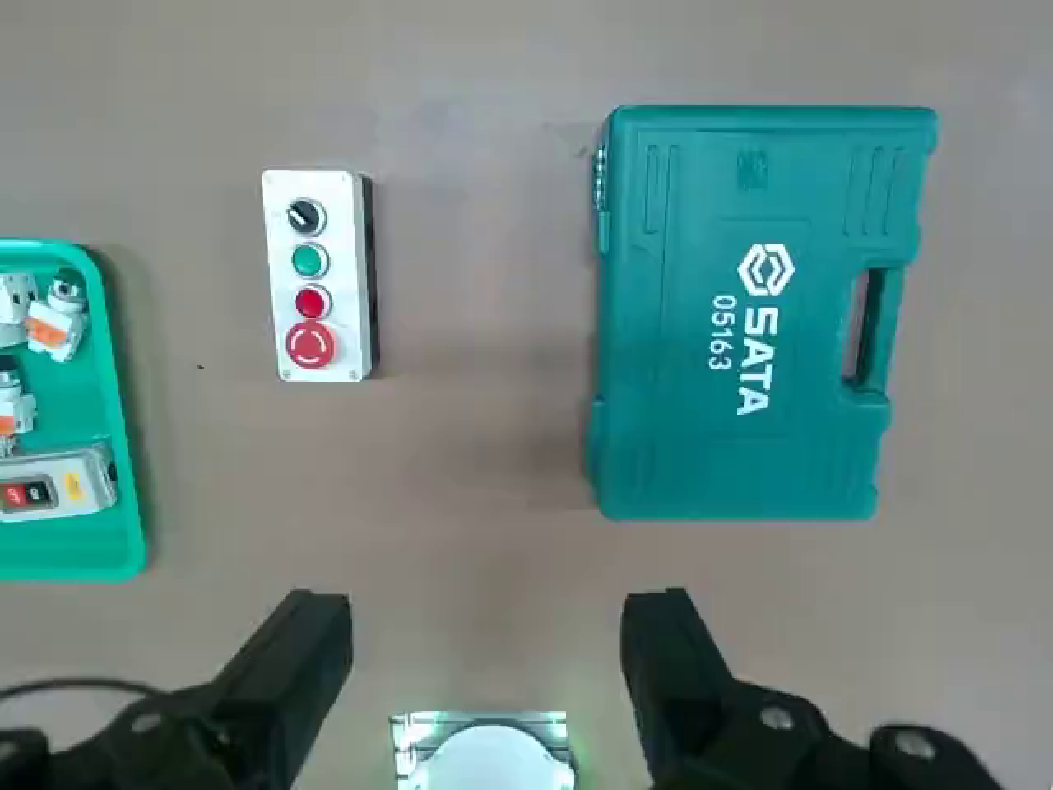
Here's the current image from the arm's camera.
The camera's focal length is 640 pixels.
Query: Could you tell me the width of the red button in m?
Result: 0.038
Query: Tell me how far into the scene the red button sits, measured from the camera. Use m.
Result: 0.508
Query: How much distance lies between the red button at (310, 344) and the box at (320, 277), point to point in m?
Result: 0.054
